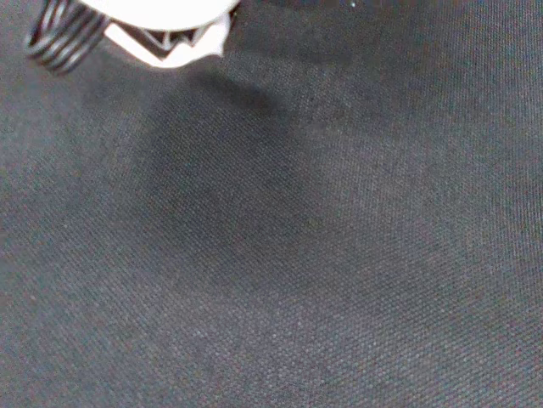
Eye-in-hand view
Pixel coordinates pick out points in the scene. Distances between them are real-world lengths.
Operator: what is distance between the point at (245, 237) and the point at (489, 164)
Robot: 6cm
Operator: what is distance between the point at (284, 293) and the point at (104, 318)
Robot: 4cm
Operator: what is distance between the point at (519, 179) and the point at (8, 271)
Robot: 11cm
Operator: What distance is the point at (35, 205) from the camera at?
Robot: 11cm
